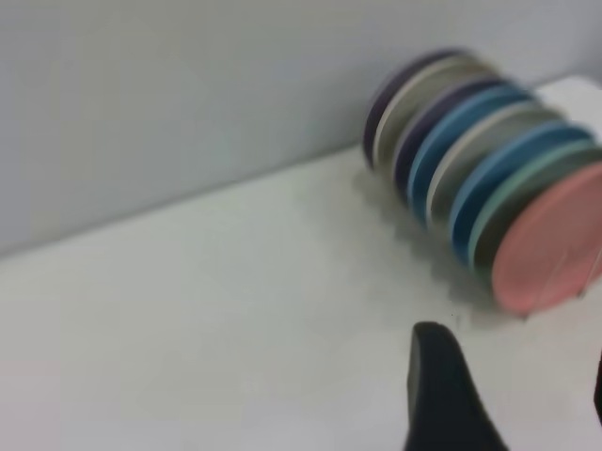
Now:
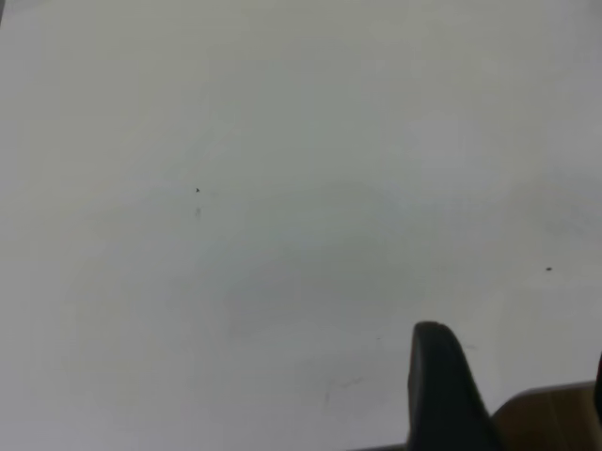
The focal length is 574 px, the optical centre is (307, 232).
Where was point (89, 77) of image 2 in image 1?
out of view
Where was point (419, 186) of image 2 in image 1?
out of view
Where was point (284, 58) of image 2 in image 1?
[107, 406]
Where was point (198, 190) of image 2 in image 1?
out of view
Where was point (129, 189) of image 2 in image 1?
out of view
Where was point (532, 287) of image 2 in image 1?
out of view
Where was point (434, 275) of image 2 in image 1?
out of view
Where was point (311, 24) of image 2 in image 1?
[131, 367]
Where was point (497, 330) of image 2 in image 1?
out of view
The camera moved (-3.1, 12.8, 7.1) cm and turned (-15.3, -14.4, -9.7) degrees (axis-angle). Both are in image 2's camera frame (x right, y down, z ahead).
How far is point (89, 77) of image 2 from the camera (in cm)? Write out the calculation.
Same point in image 1: out of view, so can't triangulate
Depth ≈ 45.8 cm
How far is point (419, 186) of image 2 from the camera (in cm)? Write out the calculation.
Same point in image 1: out of view, so can't triangulate
Depth ≈ 41.6 cm
